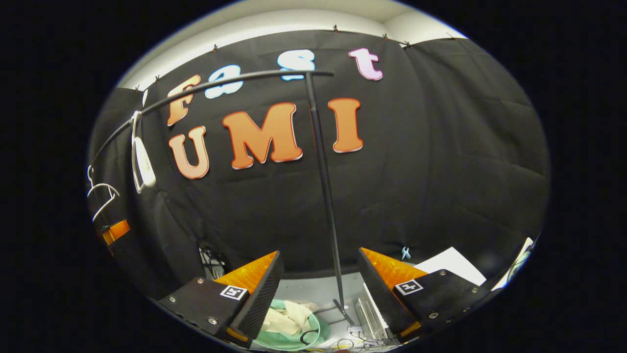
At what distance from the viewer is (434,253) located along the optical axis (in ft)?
3.25

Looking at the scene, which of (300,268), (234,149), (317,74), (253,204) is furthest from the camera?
(300,268)

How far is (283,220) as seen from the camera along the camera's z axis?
86.6 cm

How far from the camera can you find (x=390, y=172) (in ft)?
2.87

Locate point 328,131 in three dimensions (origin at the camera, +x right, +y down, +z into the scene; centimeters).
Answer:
(6.5, -27.6, 75.6)

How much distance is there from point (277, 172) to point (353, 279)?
114.6cm

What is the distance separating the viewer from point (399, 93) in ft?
2.40

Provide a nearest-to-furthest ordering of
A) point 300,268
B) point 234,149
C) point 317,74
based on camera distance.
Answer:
point 317,74
point 234,149
point 300,268

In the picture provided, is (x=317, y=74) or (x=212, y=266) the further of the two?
(x=212, y=266)

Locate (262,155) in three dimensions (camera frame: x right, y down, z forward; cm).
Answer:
(-26.7, -13.8, 74.7)

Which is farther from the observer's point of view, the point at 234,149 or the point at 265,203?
the point at 265,203

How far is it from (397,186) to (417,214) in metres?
0.40

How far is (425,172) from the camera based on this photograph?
3.016 ft

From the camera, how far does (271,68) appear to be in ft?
2.01

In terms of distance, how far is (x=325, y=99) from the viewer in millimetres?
705

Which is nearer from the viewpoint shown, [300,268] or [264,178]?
[264,178]

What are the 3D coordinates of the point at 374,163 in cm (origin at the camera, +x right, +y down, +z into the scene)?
(33.4, -10.9, 84.1)

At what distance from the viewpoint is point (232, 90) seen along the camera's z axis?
622 mm

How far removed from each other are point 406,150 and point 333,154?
0.48 m

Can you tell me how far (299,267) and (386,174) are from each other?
97.0 centimetres

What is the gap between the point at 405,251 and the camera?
42.93 inches

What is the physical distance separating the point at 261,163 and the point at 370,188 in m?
0.63

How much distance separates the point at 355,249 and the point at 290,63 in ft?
4.64
